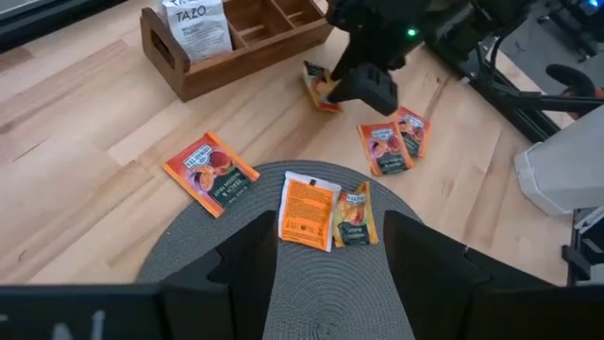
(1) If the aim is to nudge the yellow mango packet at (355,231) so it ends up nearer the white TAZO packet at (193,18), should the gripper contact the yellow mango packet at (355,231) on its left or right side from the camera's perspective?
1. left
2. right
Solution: 2
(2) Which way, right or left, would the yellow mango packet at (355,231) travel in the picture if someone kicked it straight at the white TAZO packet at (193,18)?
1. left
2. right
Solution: 1
